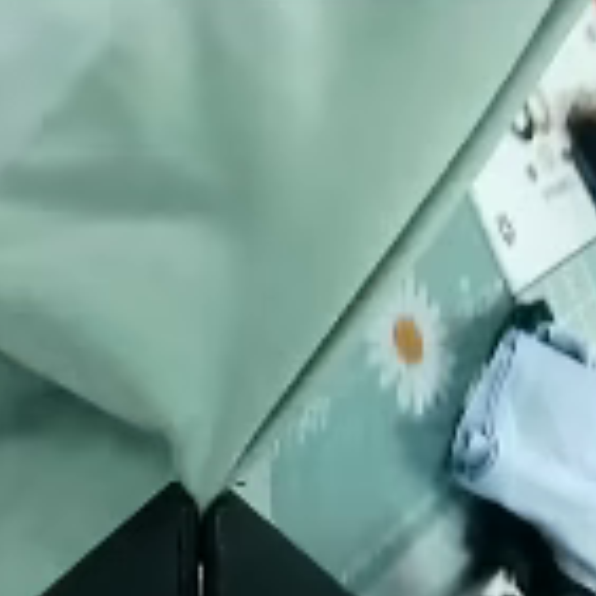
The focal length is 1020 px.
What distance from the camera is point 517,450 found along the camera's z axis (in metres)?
0.760

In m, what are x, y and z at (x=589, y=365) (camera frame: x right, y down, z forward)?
(0.237, 0.056, 0.847)

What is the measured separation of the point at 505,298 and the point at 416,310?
0.135 m

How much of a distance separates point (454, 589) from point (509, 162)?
1.360 ft

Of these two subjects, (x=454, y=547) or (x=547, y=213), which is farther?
(x=547, y=213)

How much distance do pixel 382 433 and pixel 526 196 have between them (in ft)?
1.148

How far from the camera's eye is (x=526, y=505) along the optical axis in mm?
756

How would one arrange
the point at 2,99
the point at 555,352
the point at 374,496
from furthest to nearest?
the point at 555,352, the point at 374,496, the point at 2,99

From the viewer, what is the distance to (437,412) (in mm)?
772

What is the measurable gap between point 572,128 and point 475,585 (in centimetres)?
52.4

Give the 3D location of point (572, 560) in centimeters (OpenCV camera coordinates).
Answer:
(20.6, 19.8, 77.2)

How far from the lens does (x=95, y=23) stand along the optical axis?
2.103 feet

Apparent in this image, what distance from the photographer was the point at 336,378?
27.42 inches

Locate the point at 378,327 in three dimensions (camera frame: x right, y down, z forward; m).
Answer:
(0.058, 0.022, 0.748)

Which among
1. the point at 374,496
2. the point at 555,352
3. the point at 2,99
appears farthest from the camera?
the point at 555,352

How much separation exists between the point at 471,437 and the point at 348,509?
0.458 ft

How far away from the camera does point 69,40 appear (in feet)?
2.031

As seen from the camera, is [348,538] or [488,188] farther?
[488,188]

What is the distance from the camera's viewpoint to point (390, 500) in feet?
2.302

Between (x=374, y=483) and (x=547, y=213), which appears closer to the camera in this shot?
(x=374, y=483)

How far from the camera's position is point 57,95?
594mm

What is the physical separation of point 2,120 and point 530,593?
0.499 metres

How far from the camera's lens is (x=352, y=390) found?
27.75 inches
